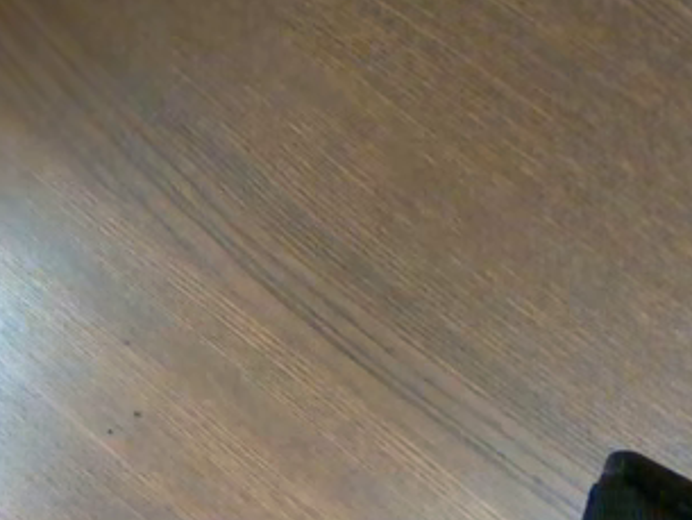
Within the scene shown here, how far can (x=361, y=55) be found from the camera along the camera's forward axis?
0.928ft

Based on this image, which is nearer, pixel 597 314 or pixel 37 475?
pixel 597 314

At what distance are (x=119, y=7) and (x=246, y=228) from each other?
106 millimetres

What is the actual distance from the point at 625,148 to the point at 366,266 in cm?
10.3

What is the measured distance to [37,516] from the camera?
1.122ft

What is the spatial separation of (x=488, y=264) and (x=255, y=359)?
0.337 feet

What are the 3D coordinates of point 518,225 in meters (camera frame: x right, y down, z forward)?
(0.063, -0.013, 0.286)

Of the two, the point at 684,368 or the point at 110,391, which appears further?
the point at 110,391

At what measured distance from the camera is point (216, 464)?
12.69 inches

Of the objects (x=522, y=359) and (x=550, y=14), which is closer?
(x=550, y=14)

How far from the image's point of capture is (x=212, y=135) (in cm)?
29.7

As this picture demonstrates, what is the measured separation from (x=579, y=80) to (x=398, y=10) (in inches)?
2.76

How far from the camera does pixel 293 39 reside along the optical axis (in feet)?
0.936

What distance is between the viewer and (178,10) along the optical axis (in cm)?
29.0

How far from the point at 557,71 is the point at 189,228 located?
0.506 feet

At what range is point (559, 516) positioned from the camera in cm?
30.3

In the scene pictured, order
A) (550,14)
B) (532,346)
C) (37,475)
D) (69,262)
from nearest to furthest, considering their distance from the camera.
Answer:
(550,14), (532,346), (69,262), (37,475)

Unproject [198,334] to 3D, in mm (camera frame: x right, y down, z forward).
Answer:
(-64, 32, 312)

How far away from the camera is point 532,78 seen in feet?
0.905

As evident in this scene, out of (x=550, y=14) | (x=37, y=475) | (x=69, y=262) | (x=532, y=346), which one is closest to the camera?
(x=550, y=14)

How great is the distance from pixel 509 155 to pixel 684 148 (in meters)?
0.058

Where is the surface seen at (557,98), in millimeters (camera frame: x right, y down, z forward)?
(75, -59, 276)

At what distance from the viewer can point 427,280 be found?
0.294 metres
